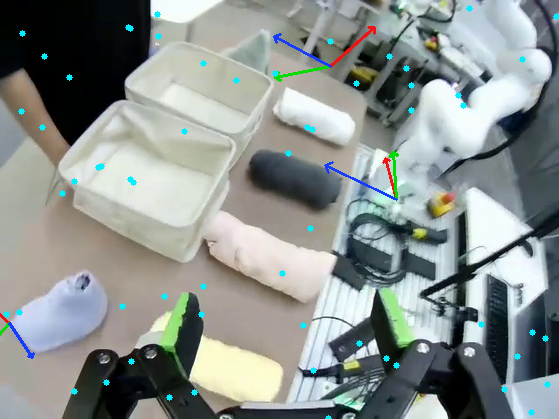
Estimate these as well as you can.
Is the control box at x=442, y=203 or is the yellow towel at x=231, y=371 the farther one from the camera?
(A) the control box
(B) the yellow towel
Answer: (A)
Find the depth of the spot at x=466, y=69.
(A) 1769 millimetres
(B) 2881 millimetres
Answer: (A)
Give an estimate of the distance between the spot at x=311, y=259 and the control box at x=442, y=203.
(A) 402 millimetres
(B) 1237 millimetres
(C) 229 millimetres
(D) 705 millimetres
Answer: (D)
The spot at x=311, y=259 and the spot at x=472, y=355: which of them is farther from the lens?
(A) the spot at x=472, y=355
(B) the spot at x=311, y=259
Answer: (B)
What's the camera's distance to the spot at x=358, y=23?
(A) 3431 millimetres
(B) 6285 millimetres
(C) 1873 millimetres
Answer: (A)
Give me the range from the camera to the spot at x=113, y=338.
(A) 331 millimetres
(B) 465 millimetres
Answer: (B)
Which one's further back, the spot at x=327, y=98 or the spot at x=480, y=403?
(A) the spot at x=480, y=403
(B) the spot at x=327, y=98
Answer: (B)
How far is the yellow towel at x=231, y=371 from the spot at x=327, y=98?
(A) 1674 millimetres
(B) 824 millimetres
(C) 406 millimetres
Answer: (B)
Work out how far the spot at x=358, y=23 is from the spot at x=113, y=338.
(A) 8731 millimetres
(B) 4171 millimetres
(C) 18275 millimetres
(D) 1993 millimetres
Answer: (B)
